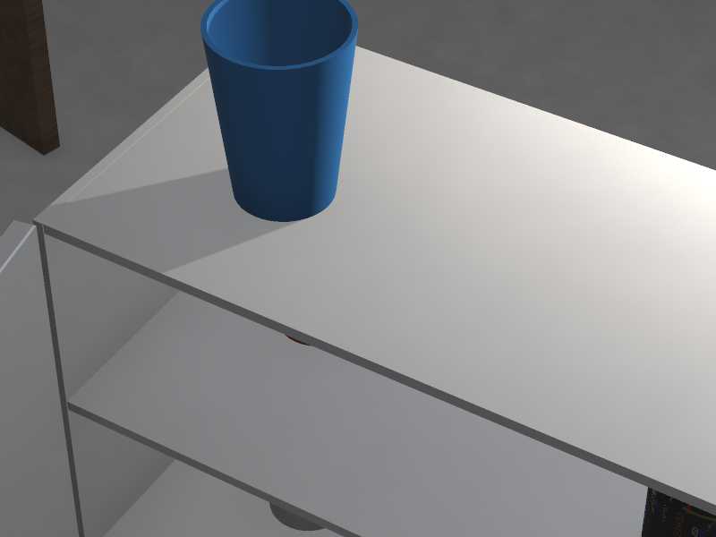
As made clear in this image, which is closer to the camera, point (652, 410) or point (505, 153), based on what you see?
point (652, 410)

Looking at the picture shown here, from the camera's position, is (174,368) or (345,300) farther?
(174,368)

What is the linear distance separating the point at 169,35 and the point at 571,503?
2.267 m

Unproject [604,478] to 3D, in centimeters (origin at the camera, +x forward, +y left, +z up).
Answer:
(110.6, -13.6, -11.6)

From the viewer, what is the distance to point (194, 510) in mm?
1266

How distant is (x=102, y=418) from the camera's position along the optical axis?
1143mm

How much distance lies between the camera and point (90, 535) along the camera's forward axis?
1235mm

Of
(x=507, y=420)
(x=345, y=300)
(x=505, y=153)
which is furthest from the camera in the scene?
(x=505, y=153)

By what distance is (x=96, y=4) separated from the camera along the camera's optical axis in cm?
333.0

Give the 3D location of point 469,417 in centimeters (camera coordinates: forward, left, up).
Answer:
(114.2, -6.4, -8.5)

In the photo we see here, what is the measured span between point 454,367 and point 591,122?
2.140m

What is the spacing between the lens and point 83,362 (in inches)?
45.42

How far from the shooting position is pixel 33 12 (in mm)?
2856

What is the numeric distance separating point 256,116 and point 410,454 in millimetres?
225

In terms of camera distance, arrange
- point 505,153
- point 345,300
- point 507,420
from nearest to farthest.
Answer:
point 507,420 → point 345,300 → point 505,153

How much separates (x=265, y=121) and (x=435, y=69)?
2.194 meters

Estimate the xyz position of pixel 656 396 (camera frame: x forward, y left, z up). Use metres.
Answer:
(0.967, -0.144, -0.062)

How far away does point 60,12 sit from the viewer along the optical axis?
331.2cm

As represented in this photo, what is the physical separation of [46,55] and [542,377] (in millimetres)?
2048

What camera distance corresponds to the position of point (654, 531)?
3.344ft

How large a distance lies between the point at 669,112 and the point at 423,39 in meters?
0.424

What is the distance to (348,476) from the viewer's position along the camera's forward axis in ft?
3.633
